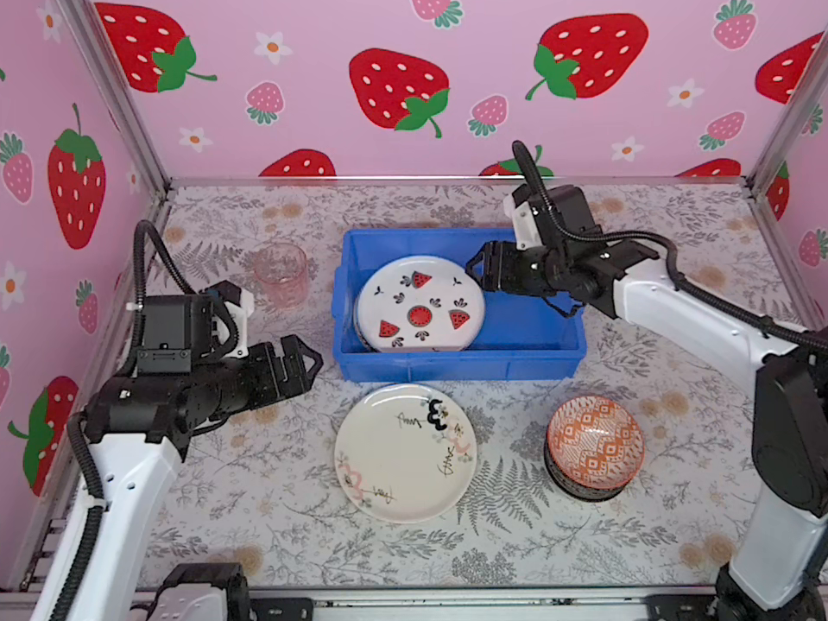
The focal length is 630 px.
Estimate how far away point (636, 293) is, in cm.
63.1
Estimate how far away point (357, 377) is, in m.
0.965
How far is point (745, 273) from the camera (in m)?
1.109
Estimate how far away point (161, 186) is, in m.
1.260
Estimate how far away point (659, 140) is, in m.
1.210
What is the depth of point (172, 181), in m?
1.268
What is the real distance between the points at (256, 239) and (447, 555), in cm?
63.1
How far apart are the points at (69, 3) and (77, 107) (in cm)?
15.6
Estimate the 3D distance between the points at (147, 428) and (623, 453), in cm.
57.7
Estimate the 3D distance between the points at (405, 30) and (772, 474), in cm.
80.3
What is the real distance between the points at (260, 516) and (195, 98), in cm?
70.7
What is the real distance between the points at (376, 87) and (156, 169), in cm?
46.9
